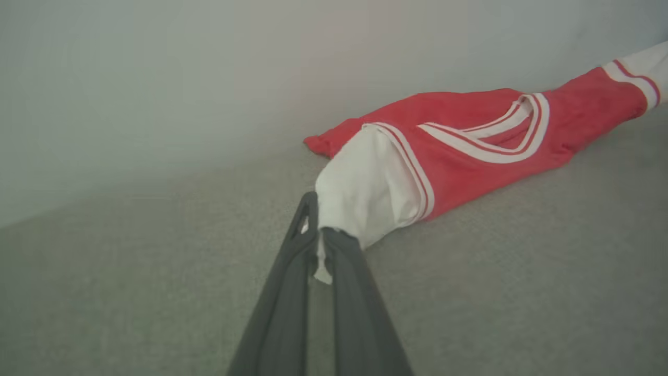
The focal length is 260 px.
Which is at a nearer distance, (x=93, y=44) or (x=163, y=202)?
(x=163, y=202)

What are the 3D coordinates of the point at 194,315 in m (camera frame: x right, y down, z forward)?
(-0.082, 0.081, 0.150)

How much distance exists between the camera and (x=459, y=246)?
177 millimetres

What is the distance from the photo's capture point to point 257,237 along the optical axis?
191 mm

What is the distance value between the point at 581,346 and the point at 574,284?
0.039 m

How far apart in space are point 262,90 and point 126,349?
366mm

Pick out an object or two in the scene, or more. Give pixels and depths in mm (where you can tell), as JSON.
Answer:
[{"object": "bare pale wall", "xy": [209, 78], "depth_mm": 376}, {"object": "garment", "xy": [470, 136]}]

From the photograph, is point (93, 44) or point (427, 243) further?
point (93, 44)

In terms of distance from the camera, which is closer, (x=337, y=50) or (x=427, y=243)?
(x=427, y=243)

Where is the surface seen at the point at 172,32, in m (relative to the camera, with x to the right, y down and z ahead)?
(-0.210, -0.195, 0.326)

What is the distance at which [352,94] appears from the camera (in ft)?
1.518

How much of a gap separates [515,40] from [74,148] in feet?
2.598

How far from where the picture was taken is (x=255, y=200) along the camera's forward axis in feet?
0.729

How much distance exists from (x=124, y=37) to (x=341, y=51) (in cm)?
29.6

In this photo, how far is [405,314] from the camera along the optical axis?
0.477ft

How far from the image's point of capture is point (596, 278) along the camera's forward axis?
0.508 feet

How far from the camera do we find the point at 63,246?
0.640ft

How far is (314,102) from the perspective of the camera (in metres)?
0.451
